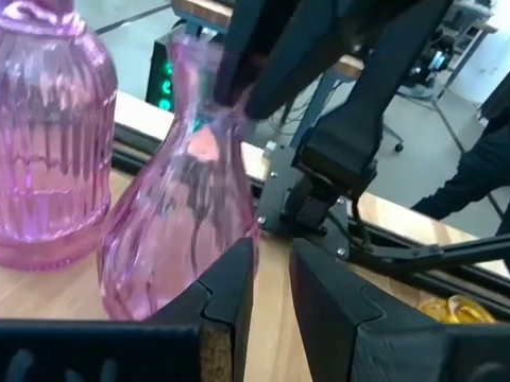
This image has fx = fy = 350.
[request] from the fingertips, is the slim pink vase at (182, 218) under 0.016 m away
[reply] No
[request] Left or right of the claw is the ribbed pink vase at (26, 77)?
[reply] Left
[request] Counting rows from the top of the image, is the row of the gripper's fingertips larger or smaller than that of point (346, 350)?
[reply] Smaller
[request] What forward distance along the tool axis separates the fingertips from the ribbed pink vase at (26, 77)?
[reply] 0.022 m
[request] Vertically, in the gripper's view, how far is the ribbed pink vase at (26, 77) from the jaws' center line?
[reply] 0.053 m up
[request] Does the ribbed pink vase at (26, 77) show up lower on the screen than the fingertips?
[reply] No
